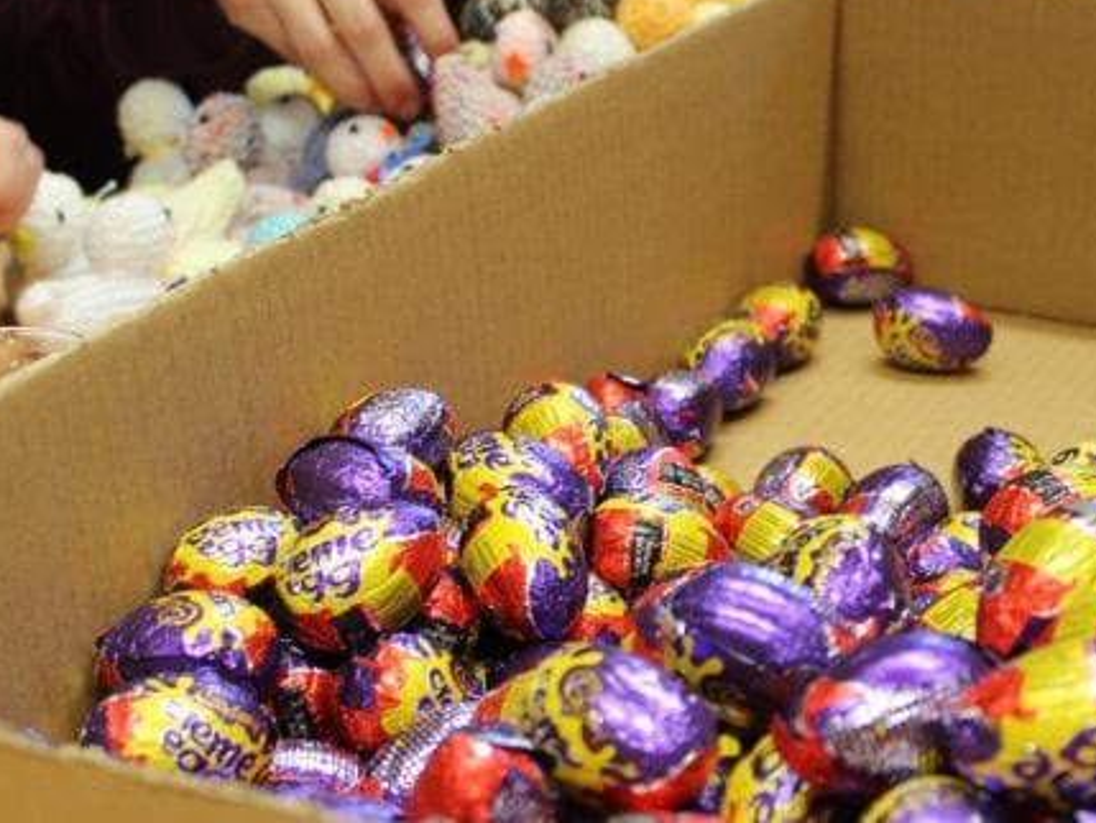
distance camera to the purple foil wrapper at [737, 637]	79.5 cm
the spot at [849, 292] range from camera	121.4 cm
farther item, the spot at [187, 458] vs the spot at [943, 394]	The spot at [943, 394]
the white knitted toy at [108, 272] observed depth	106.0 cm
